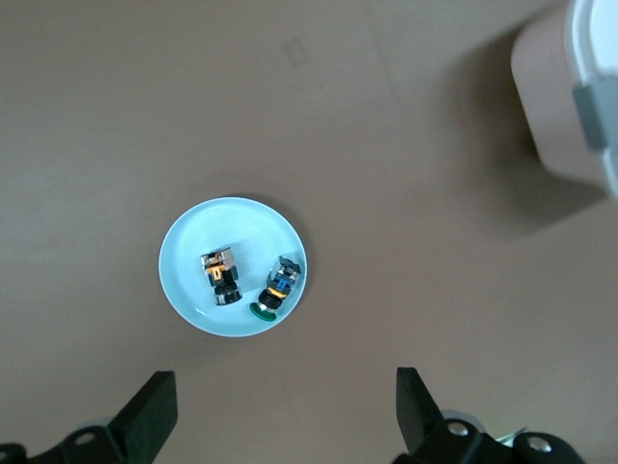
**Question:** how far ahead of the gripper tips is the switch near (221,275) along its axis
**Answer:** 28.8cm

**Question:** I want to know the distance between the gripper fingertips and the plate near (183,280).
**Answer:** 36.1cm

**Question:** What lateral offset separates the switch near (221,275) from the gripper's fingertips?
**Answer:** 9.9cm to the left

